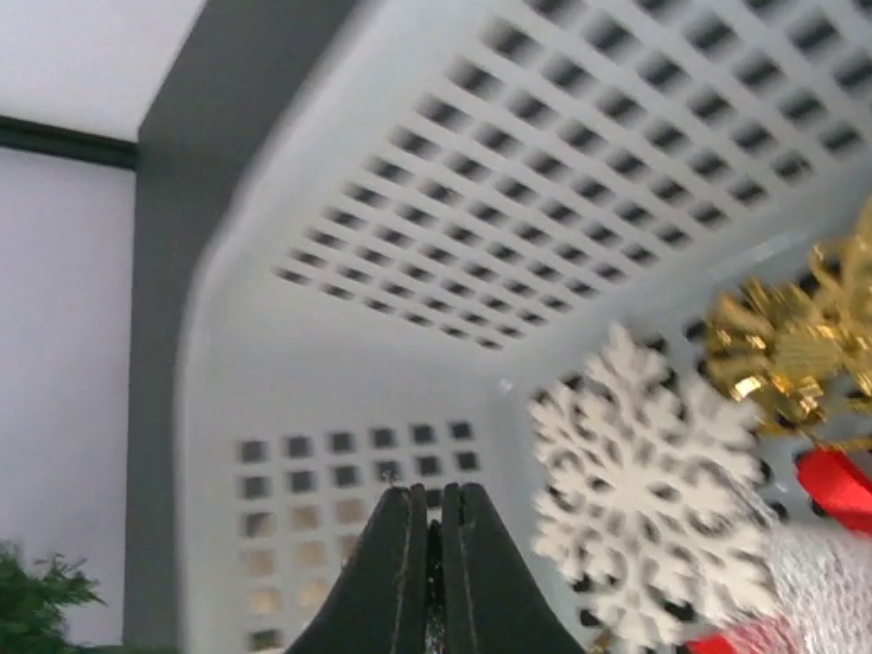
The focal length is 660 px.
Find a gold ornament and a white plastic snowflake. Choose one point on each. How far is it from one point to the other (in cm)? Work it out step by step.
Gold ornament: pixel (783, 343), depth ≈ 15.0 cm
White plastic snowflake: pixel (651, 469), depth ≈ 16.9 cm
Gap across the image ≈ 4.1 cm
Depth gap = 16.9 - 15.0 = 1.9 cm
Straight-line distance = √(gap across the image² + depth gap²) = √(4.1² + 1.9²) = 4.5 cm
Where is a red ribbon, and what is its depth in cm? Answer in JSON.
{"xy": [828, 474], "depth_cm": 13.6}
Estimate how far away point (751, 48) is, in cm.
12.0
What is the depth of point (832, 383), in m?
0.14
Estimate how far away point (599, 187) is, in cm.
15.4
